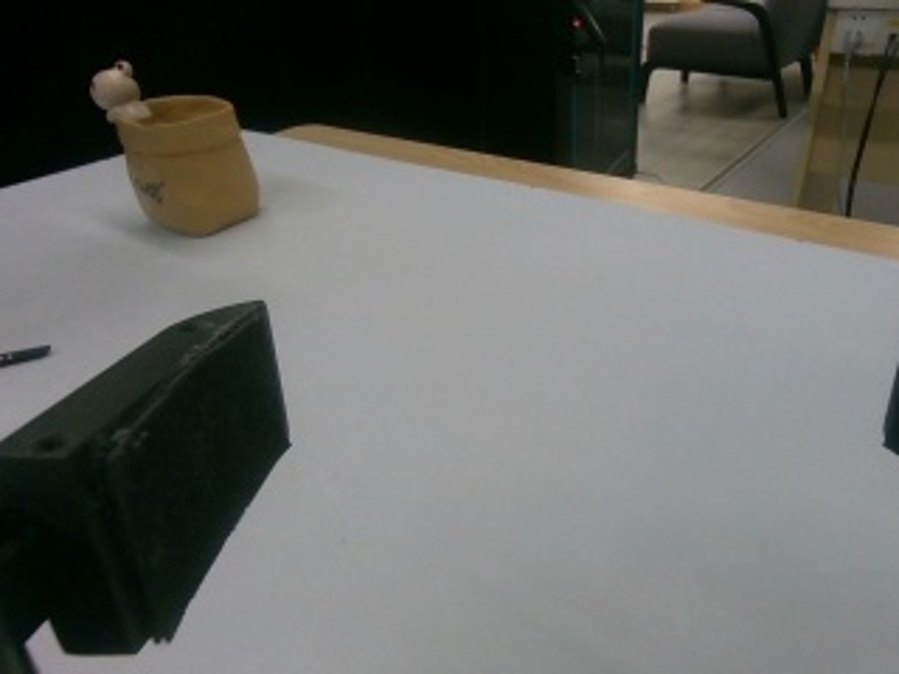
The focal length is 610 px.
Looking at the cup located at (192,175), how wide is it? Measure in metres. ~0.074 m.
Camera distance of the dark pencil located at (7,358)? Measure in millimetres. ~297 mm.
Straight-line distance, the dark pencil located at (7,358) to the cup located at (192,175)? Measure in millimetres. ~156 mm.
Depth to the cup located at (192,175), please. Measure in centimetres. ~39.6 cm.
